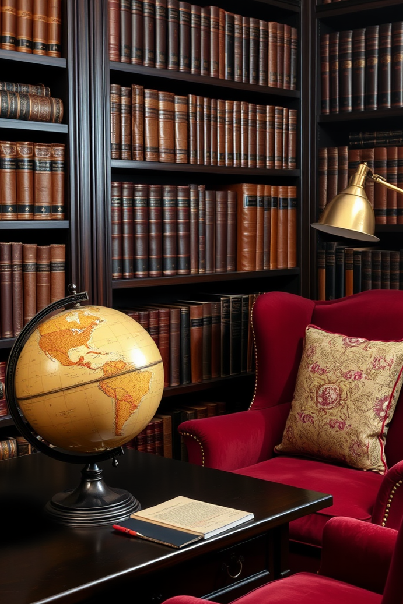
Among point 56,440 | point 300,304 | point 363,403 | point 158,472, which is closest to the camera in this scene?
point 56,440

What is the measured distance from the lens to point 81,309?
1881 millimetres

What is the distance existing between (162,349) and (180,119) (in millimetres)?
945

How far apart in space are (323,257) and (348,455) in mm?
1245

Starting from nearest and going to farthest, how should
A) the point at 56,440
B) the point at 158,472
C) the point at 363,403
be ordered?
the point at 56,440, the point at 158,472, the point at 363,403

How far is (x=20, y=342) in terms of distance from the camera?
1872mm

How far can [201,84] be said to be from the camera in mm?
3724

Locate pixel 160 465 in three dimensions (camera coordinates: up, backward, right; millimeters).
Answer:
(-447, -2327, -113)

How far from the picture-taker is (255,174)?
146 inches

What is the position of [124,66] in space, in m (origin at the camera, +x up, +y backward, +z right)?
(0.90, -3.23, -0.29)

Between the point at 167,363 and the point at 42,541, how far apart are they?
1.78 meters

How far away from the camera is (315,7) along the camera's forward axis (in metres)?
3.88

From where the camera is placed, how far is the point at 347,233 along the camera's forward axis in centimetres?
302

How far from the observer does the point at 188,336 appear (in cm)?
357

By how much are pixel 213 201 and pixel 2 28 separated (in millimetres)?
1149

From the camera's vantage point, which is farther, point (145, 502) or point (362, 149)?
point (362, 149)

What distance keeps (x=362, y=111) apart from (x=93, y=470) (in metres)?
2.42

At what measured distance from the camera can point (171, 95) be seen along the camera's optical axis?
343 cm

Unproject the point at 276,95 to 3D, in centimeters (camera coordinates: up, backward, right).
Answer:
(95, -384, 34)

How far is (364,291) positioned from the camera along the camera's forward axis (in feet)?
11.5

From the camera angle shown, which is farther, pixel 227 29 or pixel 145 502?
pixel 227 29

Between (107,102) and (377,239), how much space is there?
1143 millimetres
